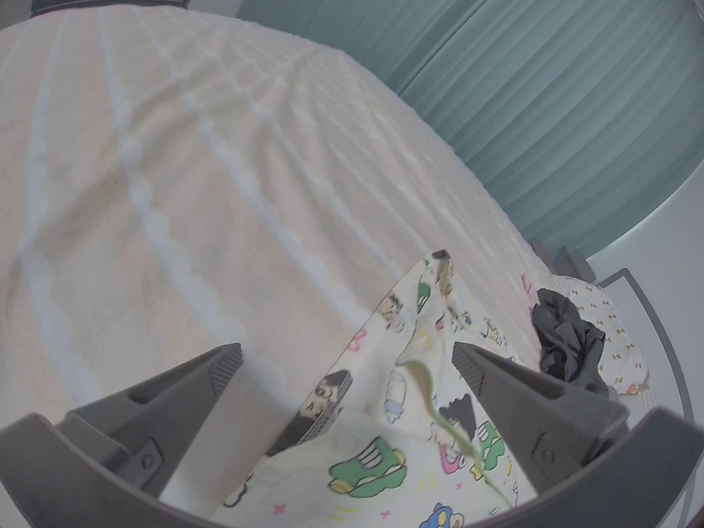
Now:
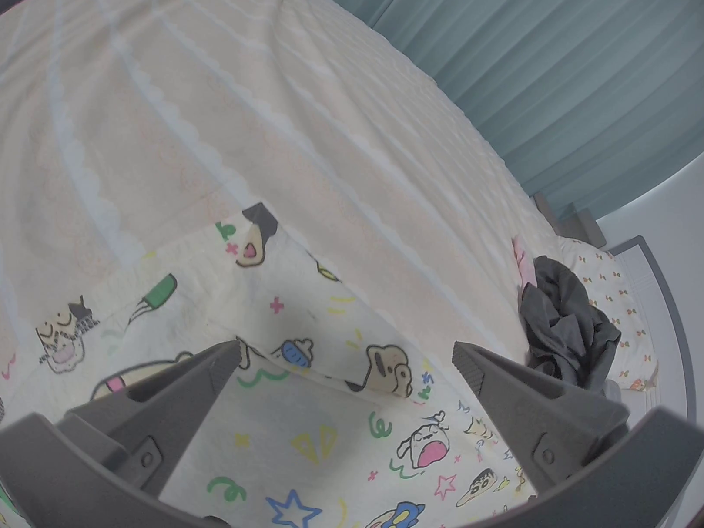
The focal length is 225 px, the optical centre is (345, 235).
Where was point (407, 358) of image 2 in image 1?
[494, 328]
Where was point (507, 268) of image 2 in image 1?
[522, 295]
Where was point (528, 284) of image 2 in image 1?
[536, 305]
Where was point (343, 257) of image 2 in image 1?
[461, 279]
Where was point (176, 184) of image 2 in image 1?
[399, 237]
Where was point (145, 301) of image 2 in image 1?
[416, 295]
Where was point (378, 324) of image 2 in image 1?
[481, 311]
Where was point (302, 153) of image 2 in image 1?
[430, 223]
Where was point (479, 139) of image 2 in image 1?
[489, 197]
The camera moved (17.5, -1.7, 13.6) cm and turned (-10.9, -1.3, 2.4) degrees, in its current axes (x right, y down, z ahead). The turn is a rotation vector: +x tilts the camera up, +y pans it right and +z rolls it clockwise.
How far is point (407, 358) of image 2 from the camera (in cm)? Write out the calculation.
In image 1: (494, 328)
Lens distortion: too large to triangulate
Estimated depth ≈ 14.2 cm
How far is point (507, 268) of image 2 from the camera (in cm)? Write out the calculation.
In image 1: (522, 295)
Lens distortion: too large to triangulate
Estimated depth ≈ 33.1 cm
